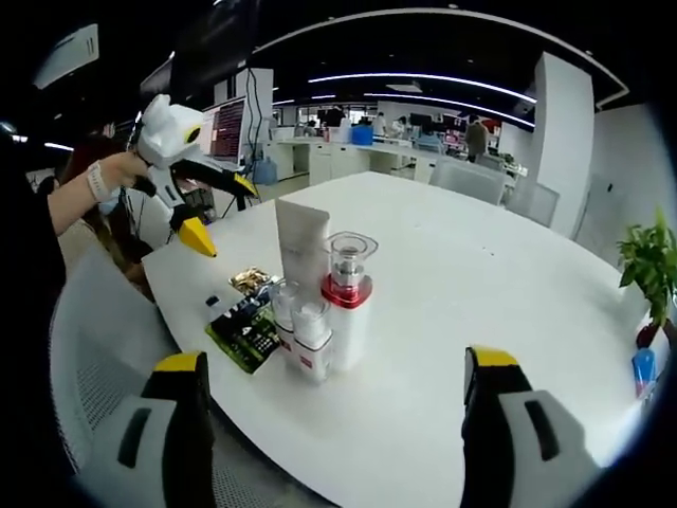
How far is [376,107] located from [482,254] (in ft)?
19.22

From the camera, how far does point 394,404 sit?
20.0 cm

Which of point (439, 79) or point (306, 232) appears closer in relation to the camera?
point (306, 232)

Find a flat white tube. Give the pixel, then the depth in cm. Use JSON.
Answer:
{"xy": [303, 246], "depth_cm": 18.8}

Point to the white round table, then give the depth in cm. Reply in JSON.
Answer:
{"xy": [444, 276], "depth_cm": 40.1}

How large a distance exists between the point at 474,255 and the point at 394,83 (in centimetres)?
581.6

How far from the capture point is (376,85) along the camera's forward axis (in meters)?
4.42

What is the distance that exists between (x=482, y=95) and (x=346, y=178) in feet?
17.33

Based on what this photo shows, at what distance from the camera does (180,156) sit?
0.677 feet

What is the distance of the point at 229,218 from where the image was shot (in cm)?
61.0

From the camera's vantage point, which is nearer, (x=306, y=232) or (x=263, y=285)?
(x=306, y=232)

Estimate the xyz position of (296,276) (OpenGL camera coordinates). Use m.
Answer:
(-0.037, -0.022, -0.205)

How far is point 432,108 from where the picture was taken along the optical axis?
14.329ft

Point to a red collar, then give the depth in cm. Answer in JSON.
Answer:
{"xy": [347, 302], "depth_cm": 17.3}

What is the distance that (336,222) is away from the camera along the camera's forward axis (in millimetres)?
588

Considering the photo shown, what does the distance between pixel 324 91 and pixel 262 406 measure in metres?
6.24

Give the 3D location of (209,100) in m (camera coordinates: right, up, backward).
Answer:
(-2.686, 3.261, -3.326)

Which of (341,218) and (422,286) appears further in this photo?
(341,218)

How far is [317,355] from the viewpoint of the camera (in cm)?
18.5

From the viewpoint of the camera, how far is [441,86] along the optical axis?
146.85 inches
